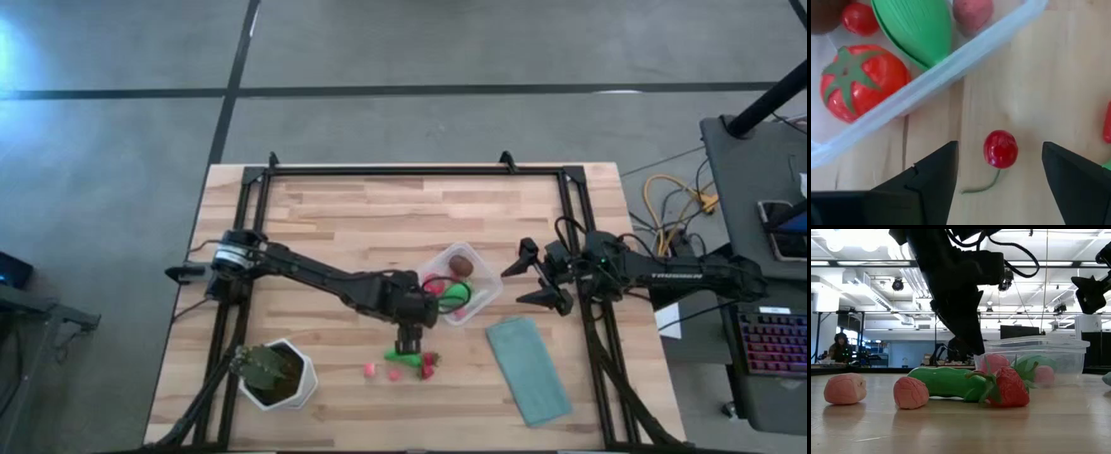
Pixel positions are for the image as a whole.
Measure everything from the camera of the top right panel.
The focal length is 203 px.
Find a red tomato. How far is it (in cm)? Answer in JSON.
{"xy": [860, 78], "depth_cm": 11.2}
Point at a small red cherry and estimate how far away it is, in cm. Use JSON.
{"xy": [1000, 150], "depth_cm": 13.7}
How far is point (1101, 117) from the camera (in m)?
0.150
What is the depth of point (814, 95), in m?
0.164
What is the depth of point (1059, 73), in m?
0.154
